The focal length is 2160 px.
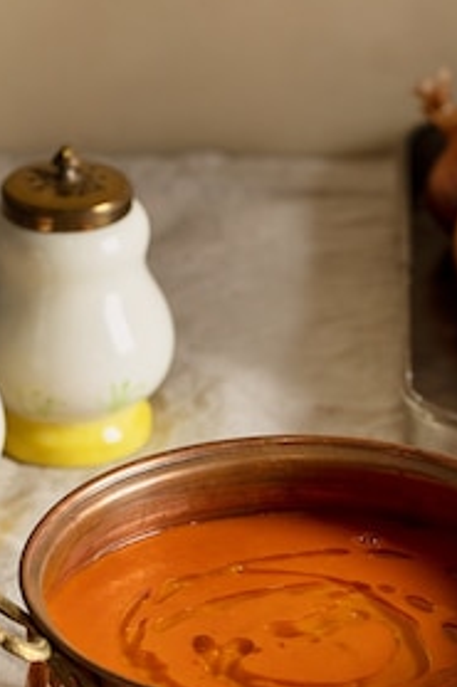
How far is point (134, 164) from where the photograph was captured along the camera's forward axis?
1.41 metres

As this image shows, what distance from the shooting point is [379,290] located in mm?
1237

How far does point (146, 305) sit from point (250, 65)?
40cm

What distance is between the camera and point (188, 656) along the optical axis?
72 cm

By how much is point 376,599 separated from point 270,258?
0.54m

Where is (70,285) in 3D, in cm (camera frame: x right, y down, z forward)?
(-7, -3, 103)

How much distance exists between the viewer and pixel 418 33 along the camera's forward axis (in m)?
1.41

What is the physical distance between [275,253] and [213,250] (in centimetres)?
4

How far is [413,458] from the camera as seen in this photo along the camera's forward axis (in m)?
0.81

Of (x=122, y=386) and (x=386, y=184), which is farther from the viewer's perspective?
(x=386, y=184)

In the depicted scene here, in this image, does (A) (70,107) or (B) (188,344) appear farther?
(A) (70,107)

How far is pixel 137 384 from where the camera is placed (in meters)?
1.06

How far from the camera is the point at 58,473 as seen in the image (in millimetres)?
1057

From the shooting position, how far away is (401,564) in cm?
78

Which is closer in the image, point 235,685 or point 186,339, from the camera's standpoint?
point 235,685

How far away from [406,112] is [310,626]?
743 mm

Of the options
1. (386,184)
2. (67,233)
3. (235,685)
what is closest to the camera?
(235,685)

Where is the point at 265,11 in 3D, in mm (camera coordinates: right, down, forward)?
(24, -216, 1407)

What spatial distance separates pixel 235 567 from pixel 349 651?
7cm

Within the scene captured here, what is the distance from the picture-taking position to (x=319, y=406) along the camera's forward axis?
111 cm

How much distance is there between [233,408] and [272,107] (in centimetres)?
38

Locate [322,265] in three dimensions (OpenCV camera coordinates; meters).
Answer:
(0.06, -0.05, 1.27)

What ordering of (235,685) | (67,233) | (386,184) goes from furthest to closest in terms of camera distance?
(386,184) → (67,233) → (235,685)
